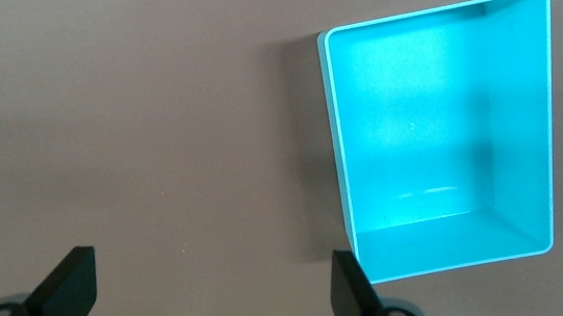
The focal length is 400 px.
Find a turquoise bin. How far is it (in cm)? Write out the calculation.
Location: (439, 93)
Opposite edges: (431, 8), (470, 264)
Span in pixels = √((470 - 431)² + (264 - 8)²) = 259 px
Actual span ≈ 32.9 cm
Depth = focal length × actual span / span in pixels = 400 × 32.9 / 259 = 50.8 cm
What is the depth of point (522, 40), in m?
0.475
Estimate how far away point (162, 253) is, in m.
0.600
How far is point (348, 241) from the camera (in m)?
0.600
